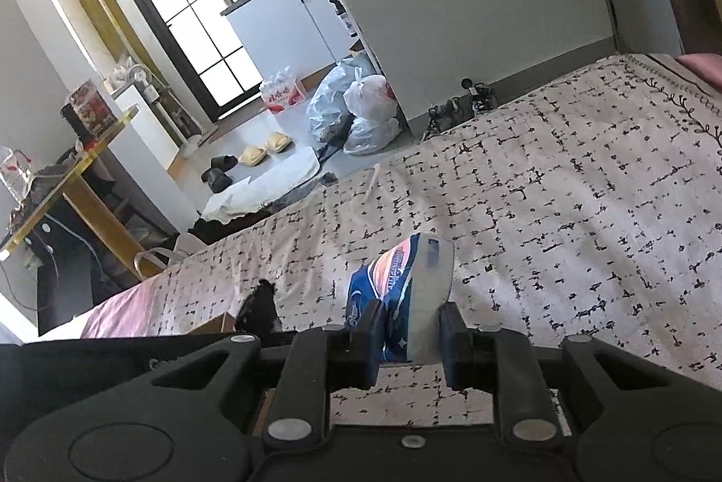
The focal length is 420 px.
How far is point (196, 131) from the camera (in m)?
3.056
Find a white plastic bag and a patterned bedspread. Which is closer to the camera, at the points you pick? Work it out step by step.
White plastic bag: at (368, 98), depth ≈ 154.5 cm
Patterned bedspread: at (620, 205), depth ≈ 36.7 cm
Depths: 36.7 < 154.5
Answer: patterned bedspread
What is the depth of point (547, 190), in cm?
43.3
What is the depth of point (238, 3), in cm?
223.5
